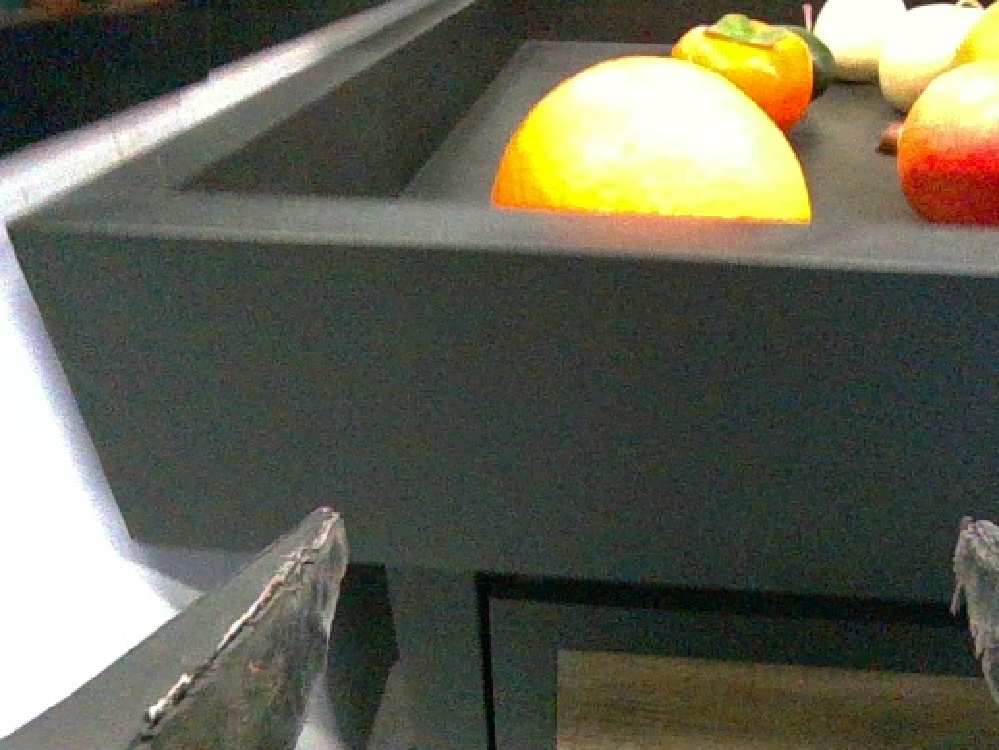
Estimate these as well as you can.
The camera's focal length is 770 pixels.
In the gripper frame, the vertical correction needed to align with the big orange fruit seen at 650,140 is 2.3 cm up.
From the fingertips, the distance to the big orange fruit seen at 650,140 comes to 12.9 cm.
